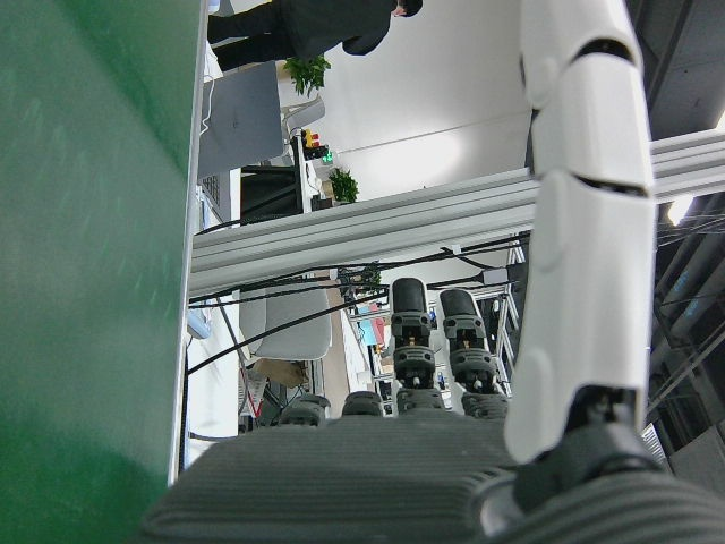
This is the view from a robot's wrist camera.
Where along the depth axis is pixel (19, 271), counting from the camera? Roughly is fine.
Answer: Approx. 20 cm
What's the distance to pixel (137, 447) from the camera position? Roughly is fine.
Answer: Approx. 27 cm
Which of pixel (207, 375) and pixel (582, 147) is at the front, depth-wise?
Answer: Pixel (582, 147)
So how far is pixel (361, 262) from pixel (35, 459)? Roughly is fine.
Answer: Approx. 37 cm
Is pixel (361, 262) more than 42 cm from where the picture was taken? Reply YES or NO.
Answer: YES
Distance of pixel (35, 459) from the lens? Roughly is fine.
Answer: Approx. 19 cm
camera to pixel (534, 362) distance pls
Roughly is fine.
Answer: Approx. 8 cm
What's the straight distance from pixel (19, 271) over to pixel (582, 147)? Roughly is fine.
Answer: Approx. 20 cm
